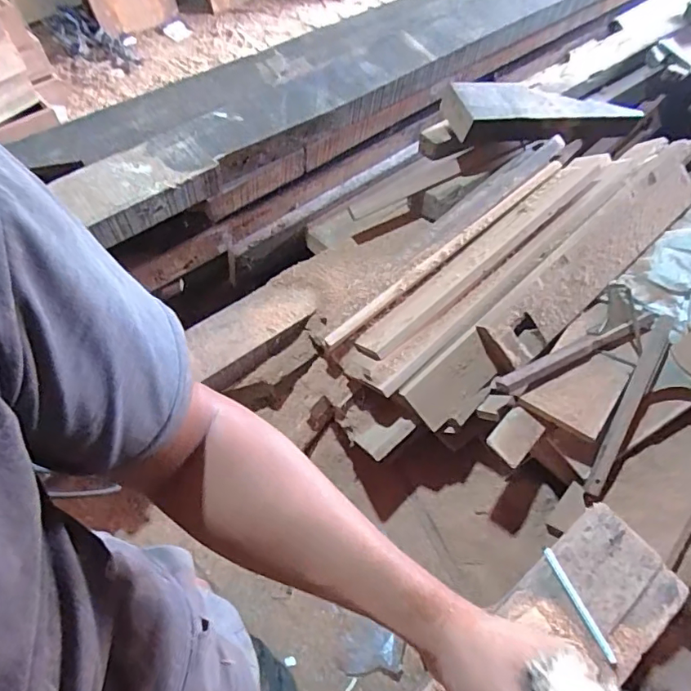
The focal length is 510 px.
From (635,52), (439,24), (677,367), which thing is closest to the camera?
(677,367)

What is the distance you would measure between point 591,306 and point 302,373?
64.5cm

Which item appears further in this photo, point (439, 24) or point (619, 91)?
point (619, 91)

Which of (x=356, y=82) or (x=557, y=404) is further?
(x=356, y=82)

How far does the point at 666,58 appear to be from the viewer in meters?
1.303

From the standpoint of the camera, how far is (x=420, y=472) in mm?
1221

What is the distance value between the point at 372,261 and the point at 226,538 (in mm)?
955

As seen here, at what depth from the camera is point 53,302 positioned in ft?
0.707

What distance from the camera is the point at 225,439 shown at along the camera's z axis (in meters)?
0.371

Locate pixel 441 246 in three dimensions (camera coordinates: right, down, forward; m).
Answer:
(0.217, -0.224, 1.144)

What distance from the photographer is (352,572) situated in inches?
14.18

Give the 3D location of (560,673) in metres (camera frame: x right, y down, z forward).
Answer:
(0.129, 0.196, 0.303)

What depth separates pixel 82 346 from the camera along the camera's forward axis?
0.776 ft

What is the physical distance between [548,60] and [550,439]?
1091mm

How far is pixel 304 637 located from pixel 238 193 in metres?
1.000

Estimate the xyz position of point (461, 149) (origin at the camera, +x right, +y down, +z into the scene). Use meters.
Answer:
(0.297, -0.501, 1.292)

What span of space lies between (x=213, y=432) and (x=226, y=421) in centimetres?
1.2

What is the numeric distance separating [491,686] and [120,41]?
2.449 meters

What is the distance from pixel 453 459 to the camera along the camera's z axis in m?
1.206

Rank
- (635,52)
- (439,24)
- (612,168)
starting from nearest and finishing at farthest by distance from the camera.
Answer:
1. (612,168)
2. (439,24)
3. (635,52)

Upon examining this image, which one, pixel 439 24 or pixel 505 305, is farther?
pixel 439 24

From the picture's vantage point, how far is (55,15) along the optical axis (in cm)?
190.2

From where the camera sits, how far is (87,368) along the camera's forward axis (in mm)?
242
